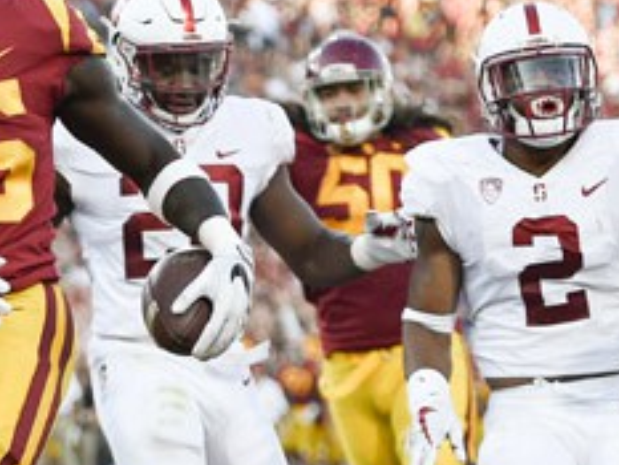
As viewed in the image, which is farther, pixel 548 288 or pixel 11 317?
pixel 548 288

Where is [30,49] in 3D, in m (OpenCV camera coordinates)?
(-0.58, -0.38, 10.39)

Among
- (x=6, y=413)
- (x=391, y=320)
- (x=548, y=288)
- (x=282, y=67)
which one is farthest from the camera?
(x=282, y=67)

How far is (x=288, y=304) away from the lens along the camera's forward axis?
47719 millimetres

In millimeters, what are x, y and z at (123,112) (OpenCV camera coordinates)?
(-403, -259, 10748)

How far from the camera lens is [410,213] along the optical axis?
12.6 metres

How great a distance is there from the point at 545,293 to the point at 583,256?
0.16m

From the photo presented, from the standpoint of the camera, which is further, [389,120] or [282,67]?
[282,67]

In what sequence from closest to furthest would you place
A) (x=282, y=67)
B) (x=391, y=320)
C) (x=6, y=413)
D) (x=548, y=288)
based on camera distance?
(x=6, y=413) < (x=548, y=288) < (x=391, y=320) < (x=282, y=67)

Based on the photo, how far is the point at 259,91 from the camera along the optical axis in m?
55.6

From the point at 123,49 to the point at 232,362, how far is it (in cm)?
93

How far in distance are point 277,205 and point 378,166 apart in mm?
4418

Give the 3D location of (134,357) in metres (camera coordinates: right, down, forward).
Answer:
(-0.49, 0.35, 13.71)

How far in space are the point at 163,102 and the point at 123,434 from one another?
0.96m

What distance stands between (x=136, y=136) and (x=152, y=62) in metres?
2.86

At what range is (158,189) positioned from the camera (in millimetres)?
10724

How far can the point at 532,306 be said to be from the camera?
12.4 metres

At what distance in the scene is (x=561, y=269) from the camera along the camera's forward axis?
1232 centimetres

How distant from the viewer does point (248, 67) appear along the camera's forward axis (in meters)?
57.6

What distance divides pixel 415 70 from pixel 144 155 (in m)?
50.2

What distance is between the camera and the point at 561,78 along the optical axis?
12.3 m

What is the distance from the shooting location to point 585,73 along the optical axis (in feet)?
41.0
